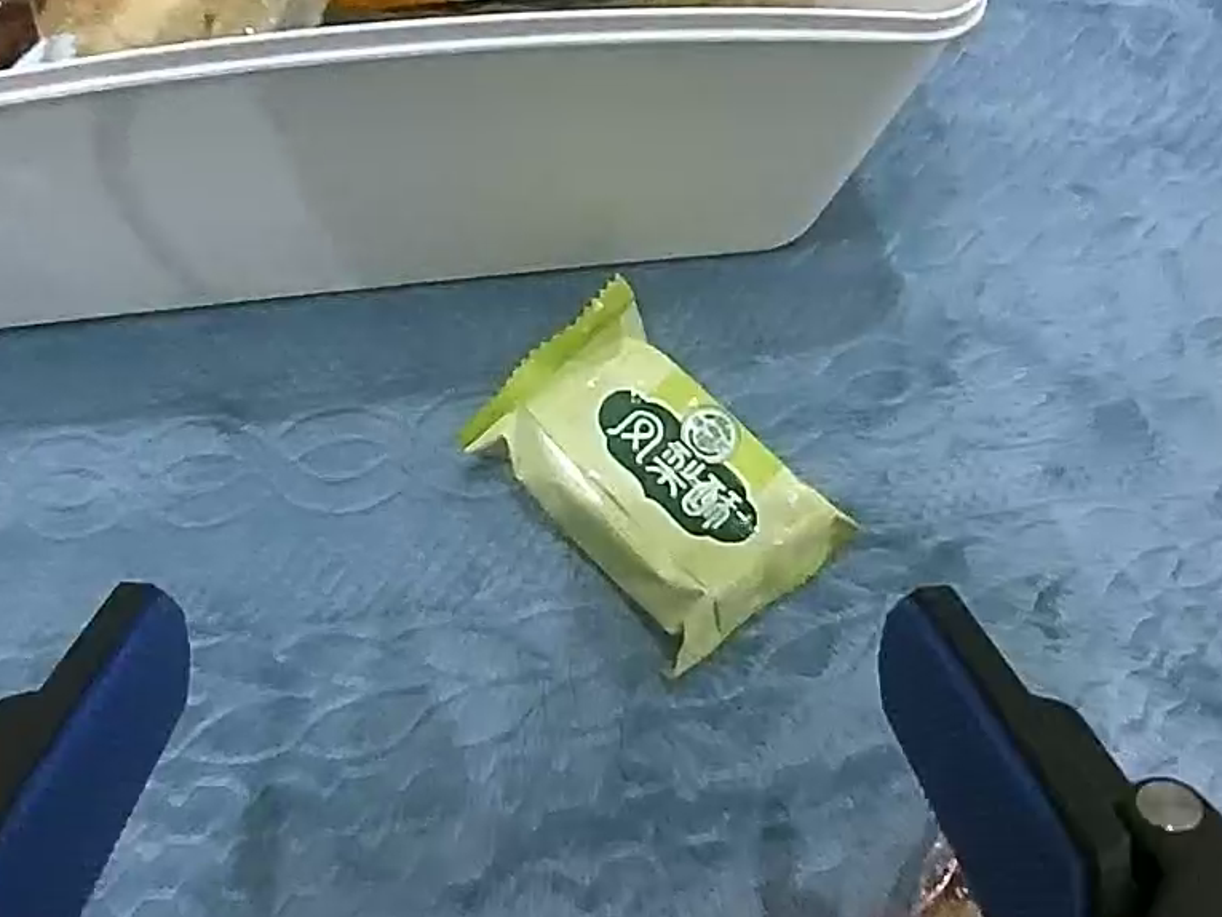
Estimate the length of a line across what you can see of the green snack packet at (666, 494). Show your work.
Real span ≈ 6.9 cm
Opposite edges: (533, 350), (770, 605)
Apparent span = sqrt((770 - 533)^2 + (605 - 350)^2) = 348 px
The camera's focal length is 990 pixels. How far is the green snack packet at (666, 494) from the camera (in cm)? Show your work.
Distance from the camera = focal length * real span / apparent span = 990 * 6.9 / 348 = 19.6 cm
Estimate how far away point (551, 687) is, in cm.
17.8
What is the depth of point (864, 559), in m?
0.19
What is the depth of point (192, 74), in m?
0.14
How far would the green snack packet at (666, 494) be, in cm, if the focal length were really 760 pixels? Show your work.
Distance from the camera = focal length * real span / apparent span = 760 * 6.9 / 348 = 15.1 cm
